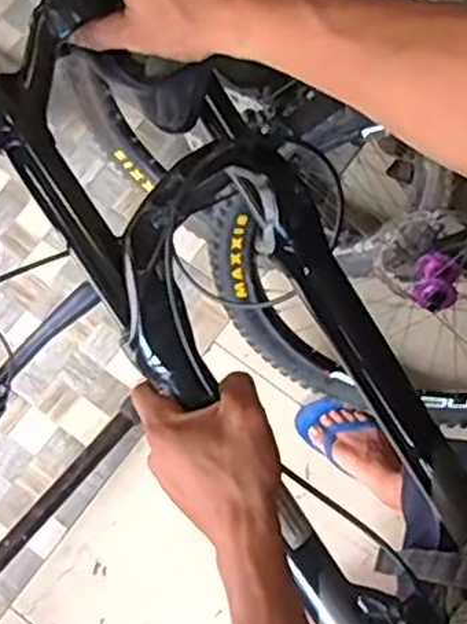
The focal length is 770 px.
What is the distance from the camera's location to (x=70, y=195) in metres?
0.52

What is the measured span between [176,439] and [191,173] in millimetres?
172

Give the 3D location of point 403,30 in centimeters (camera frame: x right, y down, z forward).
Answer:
(8.9, -14.7, 40.7)

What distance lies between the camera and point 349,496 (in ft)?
4.66

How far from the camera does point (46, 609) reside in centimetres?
133.8

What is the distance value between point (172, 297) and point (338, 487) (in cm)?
100.0

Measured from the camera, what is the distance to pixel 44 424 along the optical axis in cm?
142.4

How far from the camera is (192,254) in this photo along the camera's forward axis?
1.50m

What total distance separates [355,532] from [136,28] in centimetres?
106.8

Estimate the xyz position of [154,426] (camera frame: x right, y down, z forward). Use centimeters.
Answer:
(-5.2, 7.6, 50.6)

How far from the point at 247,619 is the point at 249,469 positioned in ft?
0.29

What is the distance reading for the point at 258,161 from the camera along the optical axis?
54.5cm

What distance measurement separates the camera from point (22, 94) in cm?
49.9

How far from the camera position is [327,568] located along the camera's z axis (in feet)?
1.80

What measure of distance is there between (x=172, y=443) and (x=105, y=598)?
972 mm

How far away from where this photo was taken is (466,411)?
53.04 inches

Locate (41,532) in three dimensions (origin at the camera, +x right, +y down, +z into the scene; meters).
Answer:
(-0.346, 0.398, 1.373)
